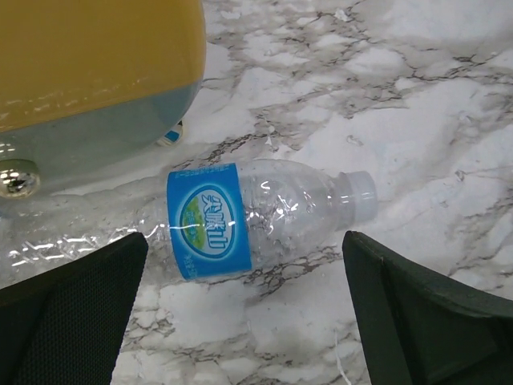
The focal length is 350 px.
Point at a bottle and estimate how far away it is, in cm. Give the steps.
Location: (241, 216)
Edge pixels: (167, 176), (182, 277)
Apparent size = √((182 - 167)² + (277 - 176)²) = 102 px
Real size ≈ 5.5 cm
Distance = focal length × real size / apparent size = 350 × 5.5 / 102 = 18.9 cm
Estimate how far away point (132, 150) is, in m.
0.213
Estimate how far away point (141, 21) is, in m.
0.116
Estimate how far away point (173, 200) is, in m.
0.182
